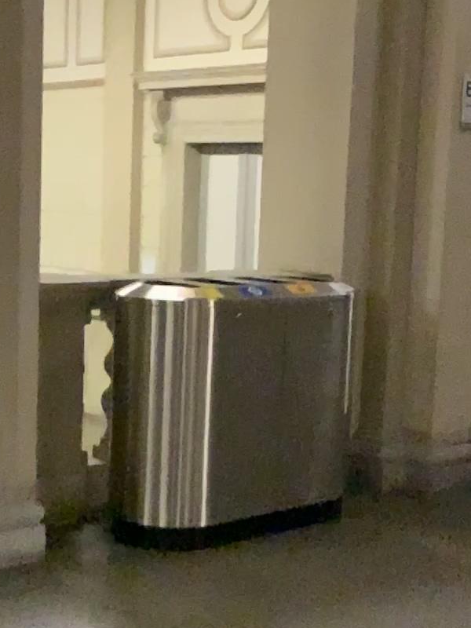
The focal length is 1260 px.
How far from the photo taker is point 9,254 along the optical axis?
14.7 ft

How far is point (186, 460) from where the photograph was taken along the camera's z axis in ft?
15.5

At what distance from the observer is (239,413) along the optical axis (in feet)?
16.3

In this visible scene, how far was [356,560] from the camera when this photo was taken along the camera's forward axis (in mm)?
4879

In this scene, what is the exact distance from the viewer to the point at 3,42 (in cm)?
438
